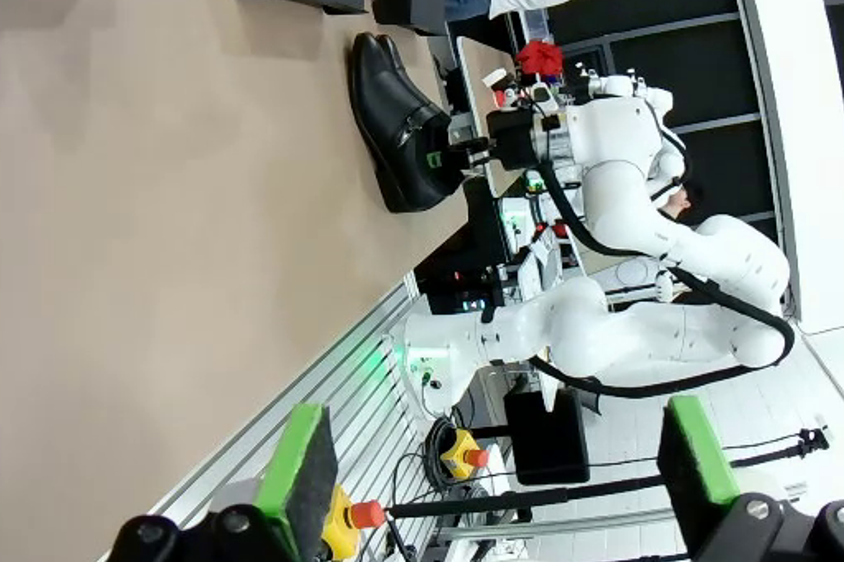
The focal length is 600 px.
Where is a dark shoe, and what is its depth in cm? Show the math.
Pixel: (401, 124)
Endpoints: (372, 35), (433, 204)
Size in the image = √((433 − 372)² + (204 − 35)²) = 180 px
Physical size ≈ 26.2 cm
Distance = focal length × physical size ÷ size in the image = 600 × 26.2 ÷ 180 = 87.3 cm
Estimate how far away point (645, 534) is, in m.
2.643
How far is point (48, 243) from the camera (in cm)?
30.0
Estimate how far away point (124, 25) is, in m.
0.385
